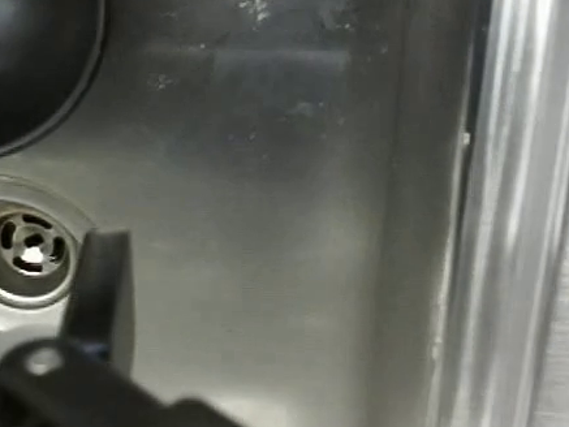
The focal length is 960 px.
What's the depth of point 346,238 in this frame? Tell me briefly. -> About 15.6 inches.
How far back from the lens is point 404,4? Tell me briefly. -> Its depth is about 13.3 inches.
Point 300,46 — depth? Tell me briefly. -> 14.3 inches or so.
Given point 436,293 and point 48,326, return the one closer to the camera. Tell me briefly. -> Point 436,293 is closer.
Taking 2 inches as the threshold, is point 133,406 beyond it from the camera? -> yes
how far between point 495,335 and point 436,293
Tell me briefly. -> About 1.0 inches, straight-line.
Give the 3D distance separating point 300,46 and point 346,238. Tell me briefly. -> Roughly 3.3 inches in a straight line.
